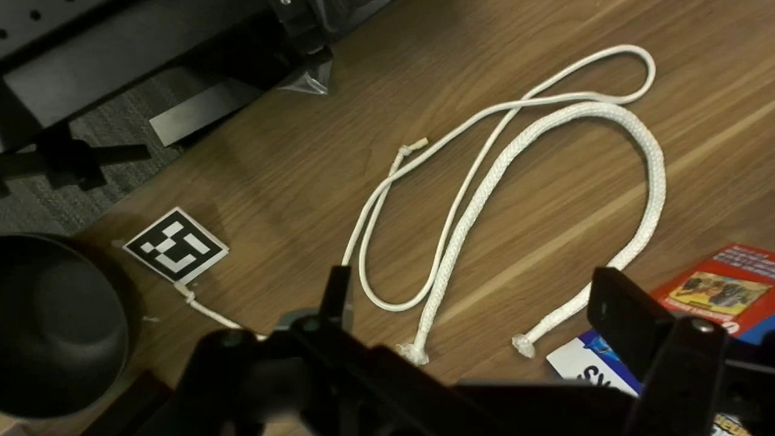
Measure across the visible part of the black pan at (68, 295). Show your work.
Physical size ≈ 15.9 cm
Edges: (70, 241), (70, 413)
Size in pixels = 413 − 241 = 172 px
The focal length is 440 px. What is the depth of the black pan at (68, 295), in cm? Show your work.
Distance from the camera = focal length × physical size / size in pixels = 440 × 15.9 / 172 = 40.7 cm
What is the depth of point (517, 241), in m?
0.461
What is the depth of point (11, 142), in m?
0.322
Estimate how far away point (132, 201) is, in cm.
43.7
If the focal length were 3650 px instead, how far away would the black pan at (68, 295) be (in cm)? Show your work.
Distance from the camera = focal length × physical size / size in pixels = 3650 × 15.9 / 172 = 337.4 cm
